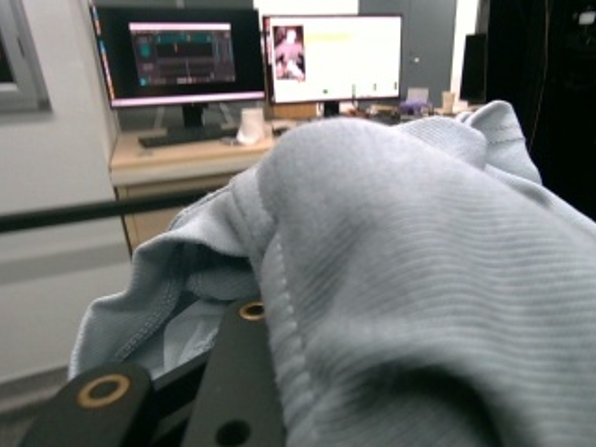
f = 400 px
1. Quick one: how much further out is the surface at <356, 69> than the surface at <116, 43> in m? Number only.
0.25
2. Give the depth of the surface at <64, 108> relative to the camera. I need it in m. Number only.
1.16
3. please estimate depth for the surface at <112, 23>
I need it in m. Number only.
1.49
4. How far does the surface at <306, 103> lie from the point of view of this shot in m? Number only.
1.76
5. What's the as-the-crow-flies distance from the surface at <306, 103> to the surface at <356, 69> in m? Number only.
0.27
